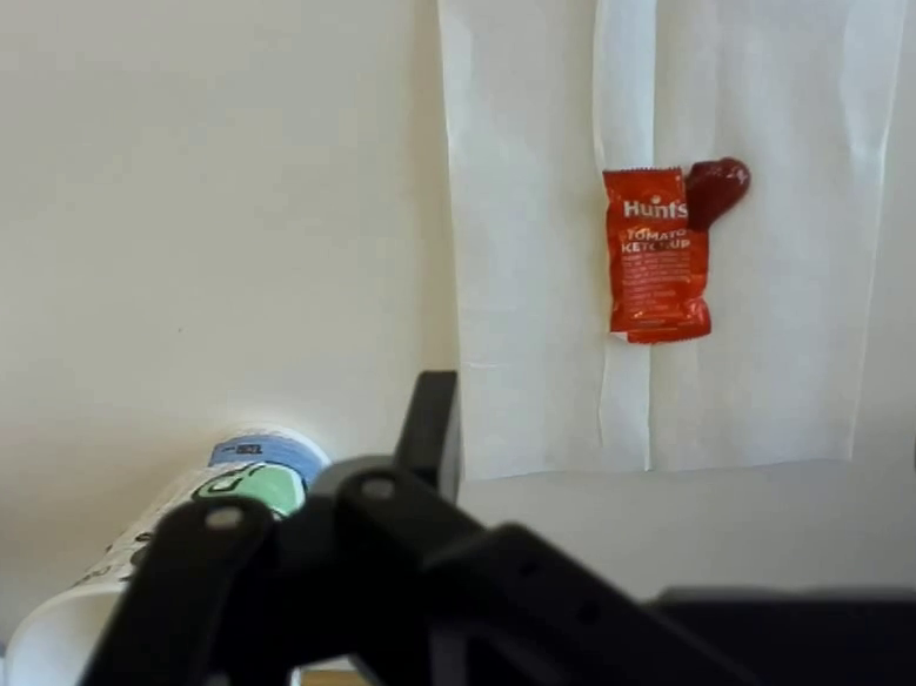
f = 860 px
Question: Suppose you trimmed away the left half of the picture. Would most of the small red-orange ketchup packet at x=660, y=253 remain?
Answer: yes

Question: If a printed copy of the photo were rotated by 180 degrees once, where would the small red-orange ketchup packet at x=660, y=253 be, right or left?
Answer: left

